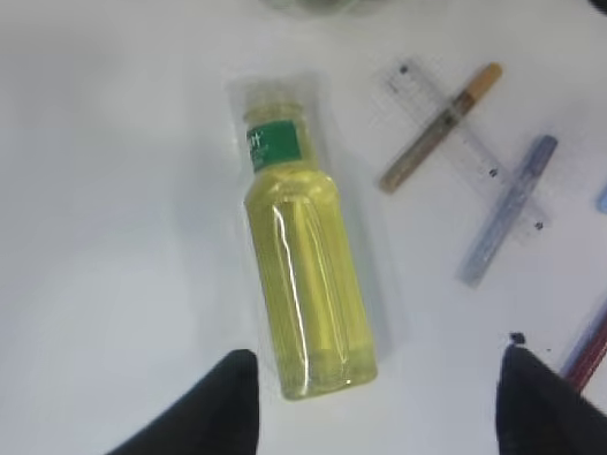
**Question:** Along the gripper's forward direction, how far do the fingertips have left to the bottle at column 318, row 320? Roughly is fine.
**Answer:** Depth-wise, along the approach, the bottle at column 318, row 320 lies in front of the fingers by 8 inches.

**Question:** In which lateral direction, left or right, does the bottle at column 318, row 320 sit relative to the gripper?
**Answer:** With the gripper as reference, the bottle at column 318, row 320 sits to the left.

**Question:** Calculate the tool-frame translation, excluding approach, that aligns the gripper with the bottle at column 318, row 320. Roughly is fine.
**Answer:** The in-plane displacement from the gripper axis to the bottle at column 318, row 320 amounts to 1 inch to the left and 4 inches down.

